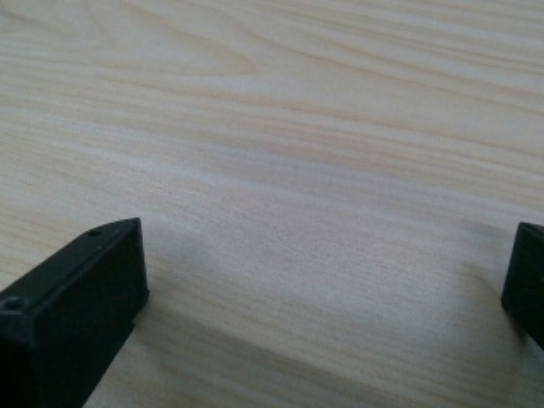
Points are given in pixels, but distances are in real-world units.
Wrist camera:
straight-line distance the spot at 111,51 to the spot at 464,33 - 138 millimeters.
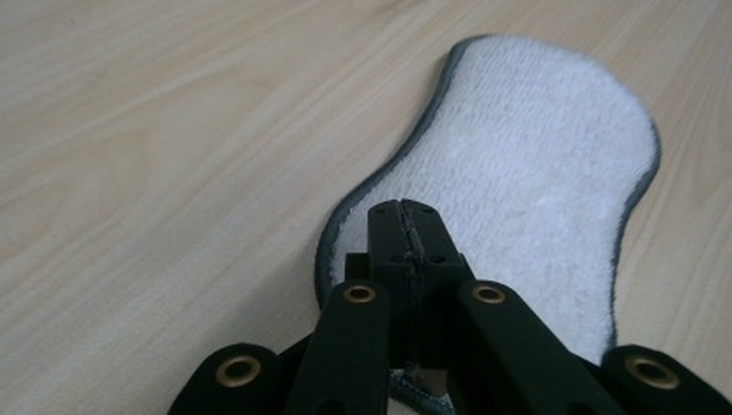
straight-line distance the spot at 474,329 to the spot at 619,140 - 156 millimeters.
